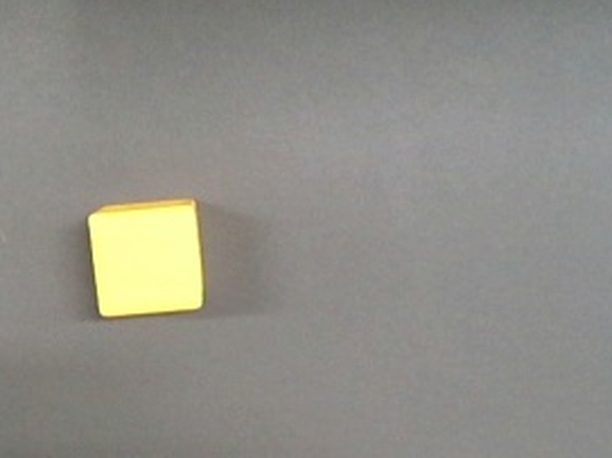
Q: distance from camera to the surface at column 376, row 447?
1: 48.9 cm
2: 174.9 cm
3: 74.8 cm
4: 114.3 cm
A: 1: 48.9 cm
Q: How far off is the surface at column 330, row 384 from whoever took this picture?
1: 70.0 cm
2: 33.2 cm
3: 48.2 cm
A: 3: 48.2 cm
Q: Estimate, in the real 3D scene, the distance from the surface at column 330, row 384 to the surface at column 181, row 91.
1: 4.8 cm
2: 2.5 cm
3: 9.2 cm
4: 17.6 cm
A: 4: 17.6 cm
